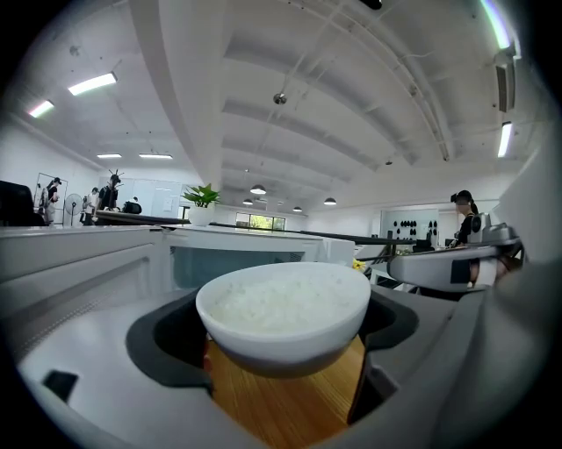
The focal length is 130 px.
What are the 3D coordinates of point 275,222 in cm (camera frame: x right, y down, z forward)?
(-30.0, -12.4, 633.3)

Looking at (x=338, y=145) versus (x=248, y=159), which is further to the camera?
(x=248, y=159)

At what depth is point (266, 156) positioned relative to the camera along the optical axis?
4.320 m

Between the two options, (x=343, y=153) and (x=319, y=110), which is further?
(x=343, y=153)

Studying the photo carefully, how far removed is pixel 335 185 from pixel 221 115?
5.280 meters

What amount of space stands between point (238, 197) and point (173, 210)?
285.1 cm

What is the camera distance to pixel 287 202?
6.322m

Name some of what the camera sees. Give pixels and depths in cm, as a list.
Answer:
- microwave (246, 259): 47.1 cm

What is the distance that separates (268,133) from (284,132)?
469 millimetres

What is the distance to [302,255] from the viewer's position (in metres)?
0.314

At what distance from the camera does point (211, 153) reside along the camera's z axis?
2.891m

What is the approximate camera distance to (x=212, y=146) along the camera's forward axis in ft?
9.021

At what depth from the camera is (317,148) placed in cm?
391.0

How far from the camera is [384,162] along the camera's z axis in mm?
3960

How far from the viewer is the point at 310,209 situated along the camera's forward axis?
20.553 ft

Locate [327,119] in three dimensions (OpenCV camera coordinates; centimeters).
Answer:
(114.7, -261.1, 266.9)

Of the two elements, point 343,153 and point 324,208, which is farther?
point 324,208

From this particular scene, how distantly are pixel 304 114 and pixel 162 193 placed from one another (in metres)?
5.116
